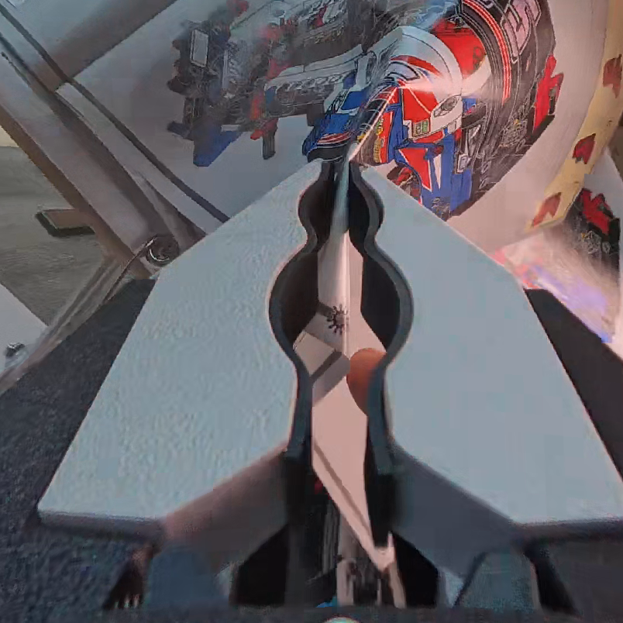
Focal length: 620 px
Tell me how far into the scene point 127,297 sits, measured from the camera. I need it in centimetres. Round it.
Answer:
About 10 cm
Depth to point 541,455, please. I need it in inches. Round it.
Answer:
About 3 in
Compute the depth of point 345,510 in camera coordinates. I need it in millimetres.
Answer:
About 280 mm
